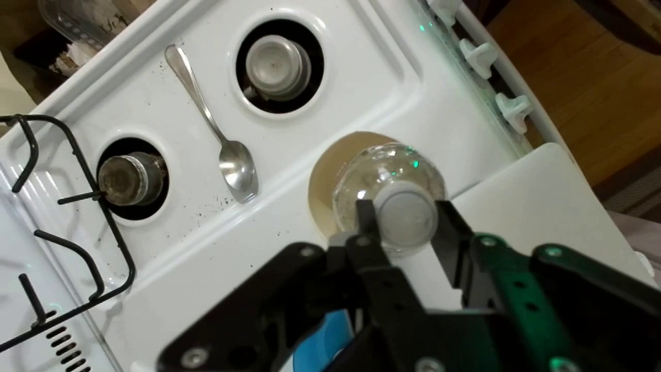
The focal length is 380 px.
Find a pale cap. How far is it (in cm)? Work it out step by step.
Position in the image: (406, 214)
Edge pixels: (398, 180), (415, 248)
Size in pixels = sqrt((415 - 398)**2 + (248 - 180)**2) = 70 px
True size ~ 3.0 cm
Distance from the camera = focal length * true size / size in pixels = 380 * 3.0 / 70 = 16.3 cm
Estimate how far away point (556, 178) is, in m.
0.334
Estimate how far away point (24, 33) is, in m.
0.610
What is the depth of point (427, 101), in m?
0.367
